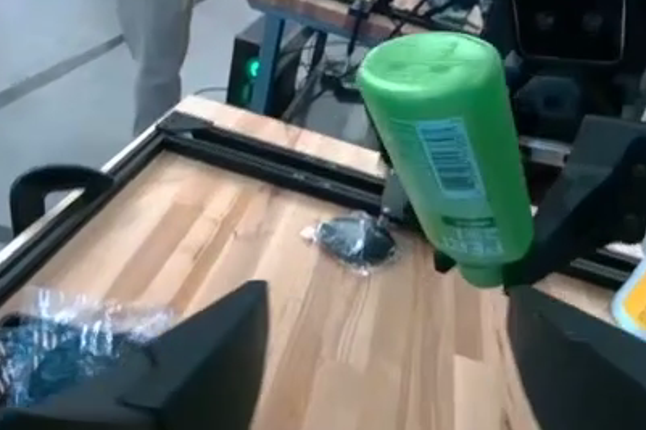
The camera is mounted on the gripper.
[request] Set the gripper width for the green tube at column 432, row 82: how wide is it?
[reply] 3.3 cm
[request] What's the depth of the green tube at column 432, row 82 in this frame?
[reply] 12.5 cm
